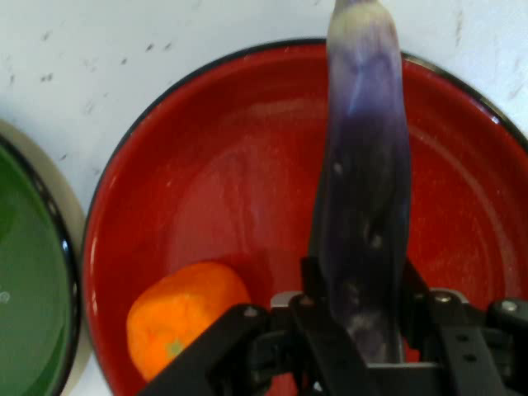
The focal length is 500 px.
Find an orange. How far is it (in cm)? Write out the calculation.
Position in the image: (183, 315)
Edge pixels: (128, 351), (232, 268)
Span in pixels = sqrt((232 - 128)^2 + (351 - 268)^2) = 133 px
Actual span: about 6.8 cm
Distance = focal length * actual span / span in pixels = 500 * 6.8 / 133 = 25.6 cm
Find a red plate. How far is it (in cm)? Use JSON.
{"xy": [215, 173], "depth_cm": 28.2}
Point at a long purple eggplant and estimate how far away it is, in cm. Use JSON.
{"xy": [363, 190], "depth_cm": 15.9}
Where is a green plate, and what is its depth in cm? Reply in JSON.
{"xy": [25, 281], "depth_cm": 32.3}
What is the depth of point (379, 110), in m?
0.16
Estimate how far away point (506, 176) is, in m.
0.24
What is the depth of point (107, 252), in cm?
27.9
